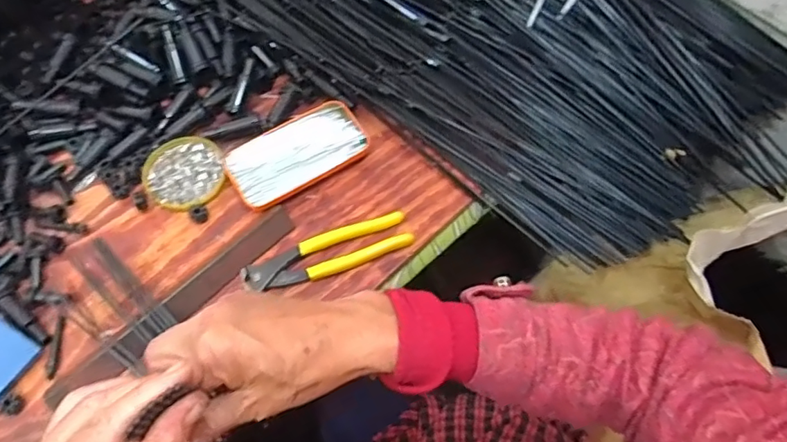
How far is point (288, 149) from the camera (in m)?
0.567
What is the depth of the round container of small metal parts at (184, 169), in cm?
57.7
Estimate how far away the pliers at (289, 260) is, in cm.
52.6
